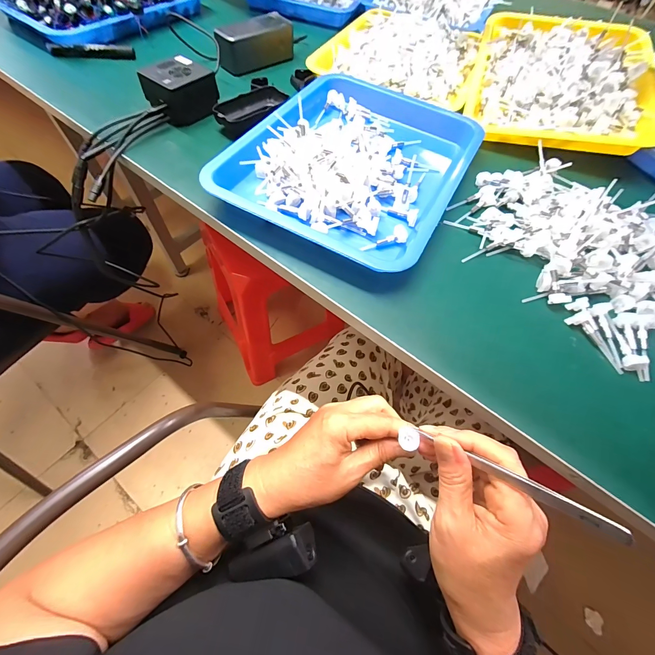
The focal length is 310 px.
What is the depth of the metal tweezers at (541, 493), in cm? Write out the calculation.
Edge pixels: (469, 457), (633, 540)
Real size across the line of sight ≈ 11.8 cm
Size in pixels = √((633 − 469)² + (540 − 457)²) = 184 px
Depth = focal length × real size ÷ size in pixels = 310 × 11.8 ÷ 184 = 19.9 cm
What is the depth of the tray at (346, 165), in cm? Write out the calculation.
Edge pixels: (208, 161), (419, 260)
Real size across the line of sight ≈ 30.2 cm
Size in pixels = √((419 − 208)² + (260 − 161)²) = 233 px
Depth = focal length × real size ÷ size in pixels = 310 × 30.2 ÷ 233 = 40.2 cm
